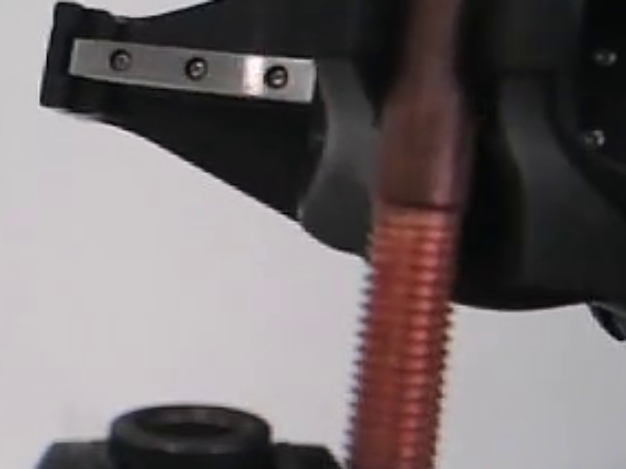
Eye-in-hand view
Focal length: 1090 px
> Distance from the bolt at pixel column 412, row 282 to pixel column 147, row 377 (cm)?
Just about 59.9 cm.
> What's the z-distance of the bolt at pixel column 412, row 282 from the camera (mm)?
136 mm from the camera.
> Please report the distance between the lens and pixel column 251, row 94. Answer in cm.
Estimated at 19.4 cm.
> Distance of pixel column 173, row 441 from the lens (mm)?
Around 102 mm.
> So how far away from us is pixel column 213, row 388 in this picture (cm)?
Maybe 71.1 cm.
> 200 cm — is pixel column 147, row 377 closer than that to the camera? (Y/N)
Y
